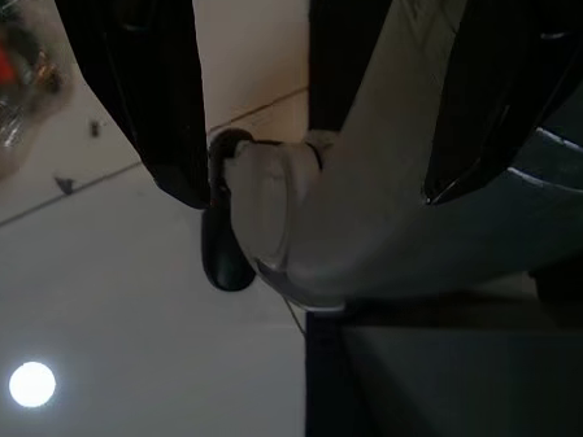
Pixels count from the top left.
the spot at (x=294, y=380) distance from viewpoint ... 60.1 cm
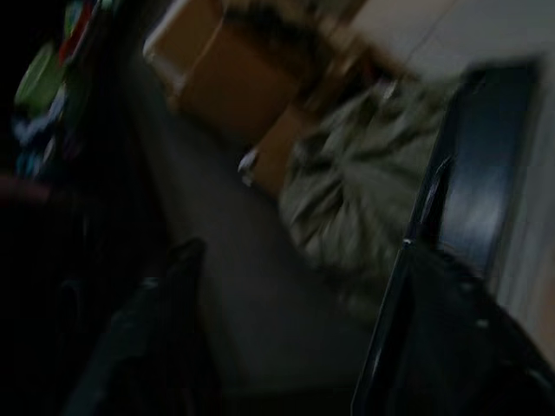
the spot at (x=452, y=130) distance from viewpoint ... 17.7 cm
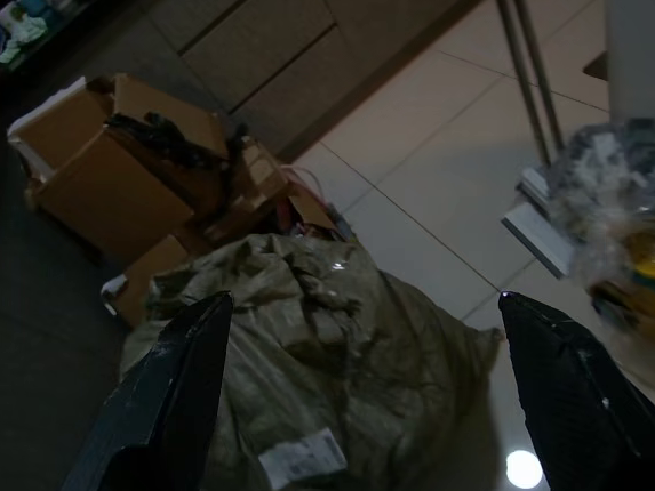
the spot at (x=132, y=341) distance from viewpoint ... 78.3 cm
